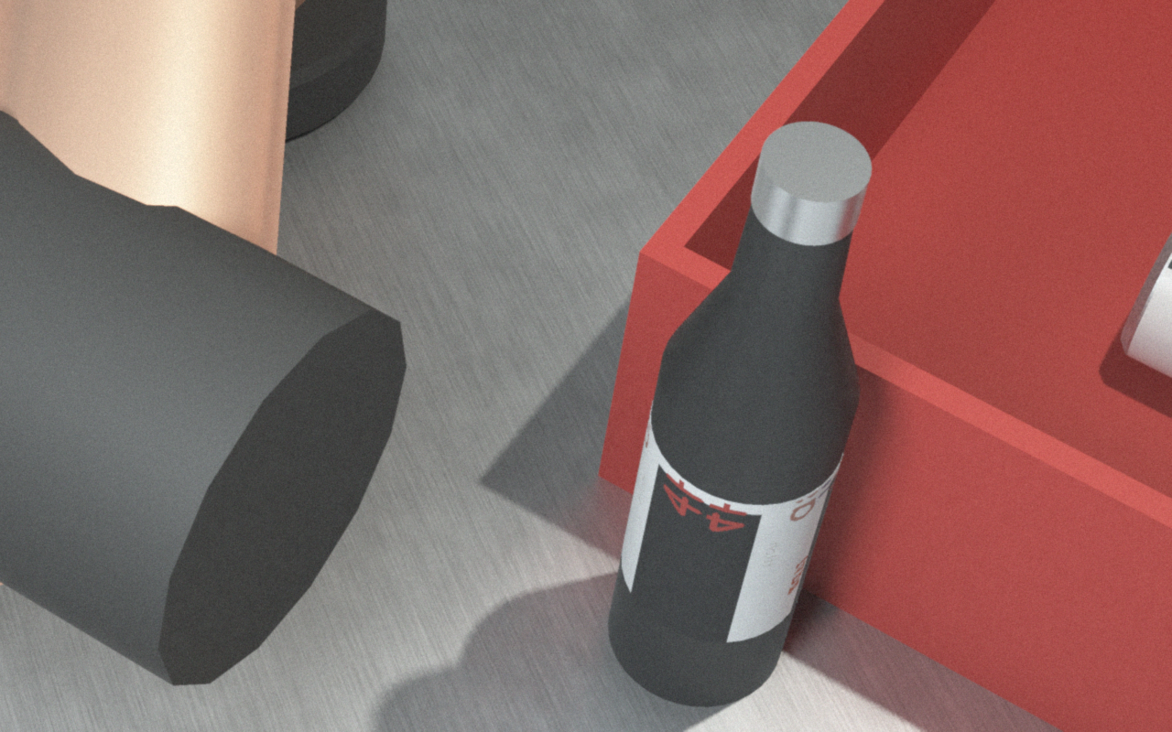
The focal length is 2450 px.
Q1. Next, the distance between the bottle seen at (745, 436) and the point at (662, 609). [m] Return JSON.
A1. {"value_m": 0.097}

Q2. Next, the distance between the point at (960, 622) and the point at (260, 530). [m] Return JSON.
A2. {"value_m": 0.300}

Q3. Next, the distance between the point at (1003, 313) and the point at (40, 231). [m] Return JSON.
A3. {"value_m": 0.455}

